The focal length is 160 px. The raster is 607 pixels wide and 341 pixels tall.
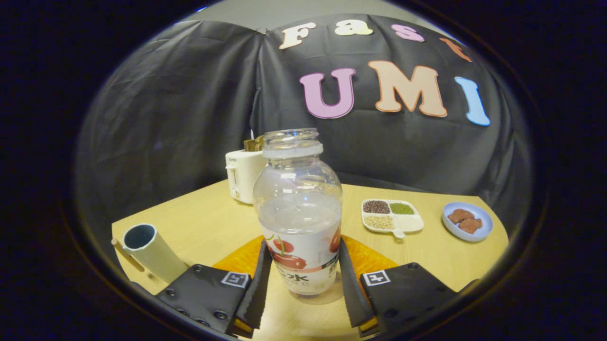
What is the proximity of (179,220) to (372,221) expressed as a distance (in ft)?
1.656

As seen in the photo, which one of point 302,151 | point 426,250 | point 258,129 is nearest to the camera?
point 302,151

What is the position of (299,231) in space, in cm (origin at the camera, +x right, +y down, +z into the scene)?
(-0.5, 3.9, 9.1)

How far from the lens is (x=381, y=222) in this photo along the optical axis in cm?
29.8

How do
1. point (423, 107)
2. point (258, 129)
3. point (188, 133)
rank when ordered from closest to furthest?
1. point (423, 107)
2. point (188, 133)
3. point (258, 129)

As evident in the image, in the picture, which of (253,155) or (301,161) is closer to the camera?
(301,161)

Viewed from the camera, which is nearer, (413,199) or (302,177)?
(302,177)

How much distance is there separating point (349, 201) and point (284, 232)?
35.7cm

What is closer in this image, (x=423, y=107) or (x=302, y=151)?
(x=302, y=151)

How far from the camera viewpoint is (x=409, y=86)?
0.444 meters

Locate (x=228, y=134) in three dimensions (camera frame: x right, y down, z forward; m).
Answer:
(-0.520, -0.316, 0.894)

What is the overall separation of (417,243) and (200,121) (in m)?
1.131

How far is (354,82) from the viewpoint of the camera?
57.3cm

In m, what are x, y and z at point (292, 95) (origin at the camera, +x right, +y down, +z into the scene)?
(-0.086, -0.543, 0.789)

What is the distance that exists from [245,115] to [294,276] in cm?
111.4

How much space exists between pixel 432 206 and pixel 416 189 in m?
0.277

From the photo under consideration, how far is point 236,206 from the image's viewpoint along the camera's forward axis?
1.317 feet

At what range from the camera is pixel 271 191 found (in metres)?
0.094

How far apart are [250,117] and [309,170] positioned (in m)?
1.087

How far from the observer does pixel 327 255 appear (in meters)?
0.105

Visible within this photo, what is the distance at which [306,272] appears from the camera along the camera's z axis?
0.104m

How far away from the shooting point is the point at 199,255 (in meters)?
0.201

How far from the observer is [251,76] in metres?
0.874
